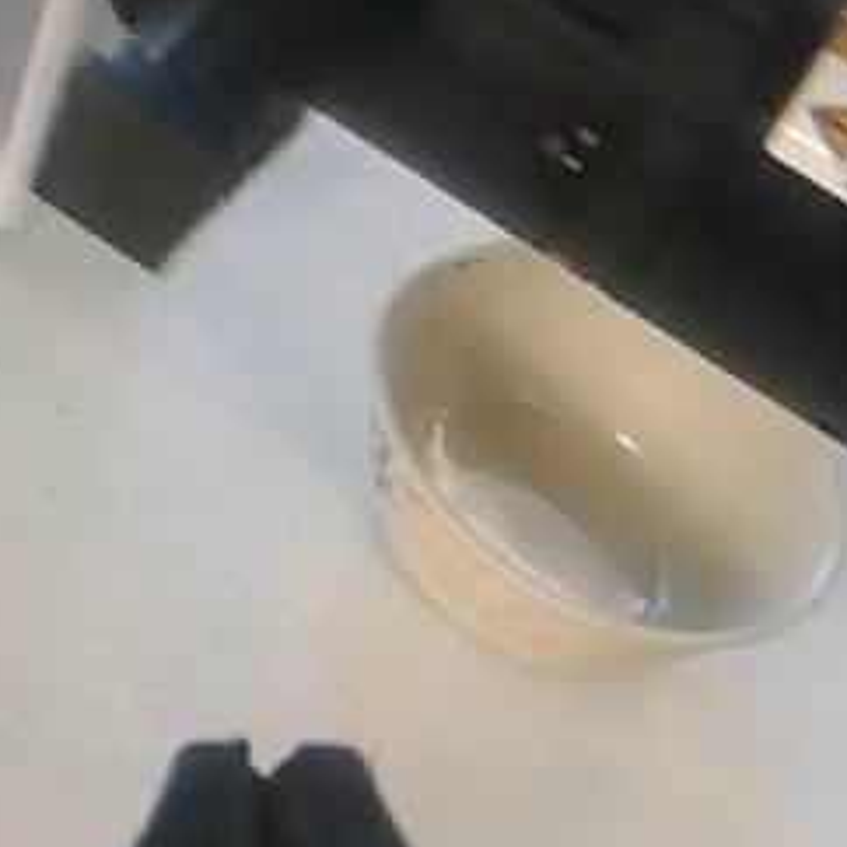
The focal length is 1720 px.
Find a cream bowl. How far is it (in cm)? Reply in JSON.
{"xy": [603, 484], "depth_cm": 45.4}
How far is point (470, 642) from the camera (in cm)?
42.8
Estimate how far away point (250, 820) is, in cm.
10.2
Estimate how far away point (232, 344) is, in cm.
47.9
